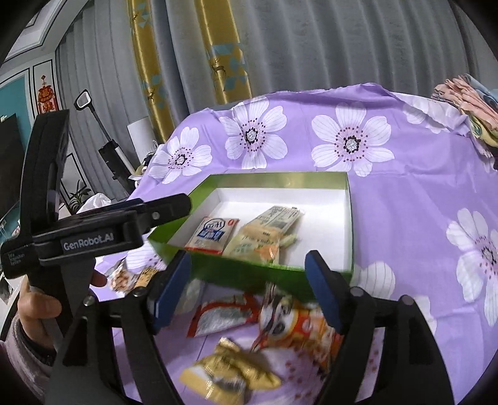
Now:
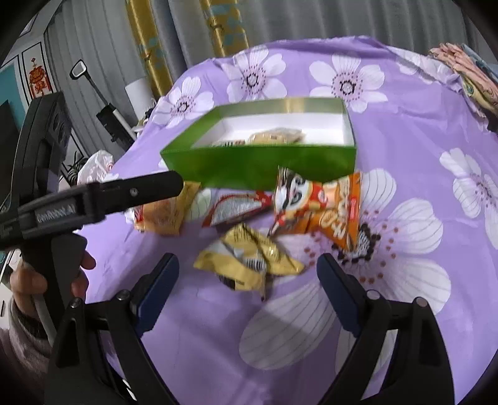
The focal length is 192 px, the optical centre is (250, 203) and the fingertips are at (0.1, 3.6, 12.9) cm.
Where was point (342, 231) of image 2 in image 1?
[323, 357]
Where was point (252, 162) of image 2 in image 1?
[242, 269]
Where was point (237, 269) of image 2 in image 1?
[216, 393]
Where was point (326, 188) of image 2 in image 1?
[313, 316]
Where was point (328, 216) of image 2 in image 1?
[311, 342]
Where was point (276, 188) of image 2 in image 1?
[263, 305]
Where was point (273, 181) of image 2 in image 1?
[262, 288]
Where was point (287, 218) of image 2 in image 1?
[269, 343]
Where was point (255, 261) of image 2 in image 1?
[234, 383]
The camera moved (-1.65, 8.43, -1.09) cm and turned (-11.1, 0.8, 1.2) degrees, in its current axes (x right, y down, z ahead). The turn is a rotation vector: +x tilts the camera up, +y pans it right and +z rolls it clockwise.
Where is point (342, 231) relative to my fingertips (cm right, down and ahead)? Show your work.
Match in image 1: (323, 357)
Lens distortion: too large to triangulate
Depth by eye ≈ 15.5 cm
Right of the camera ≈ 8.2 cm
Down from the camera ≈ 2.5 cm
Offset = (right, down, depth) - fingertips = (8.2, 2.5, 15.5) - (0.1, 3.6, 12.9) = (8.1, -1.1, 2.6) cm
Between the fingers? no
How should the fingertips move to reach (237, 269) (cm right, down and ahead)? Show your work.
Match in image 1: (216, 393)
Lens distortion: too large to triangulate
Depth by eye ≈ 13.2 cm
Right of the camera ≈ -0.9 cm
Down from the camera ≈ 4.8 cm
Offset = (right, down, depth) - fingertips = (-0.9, 4.8, 13.2) - (0.1, 3.6, 12.9) = (-1.0, 1.2, 0.3) cm
Between the fingers? maybe
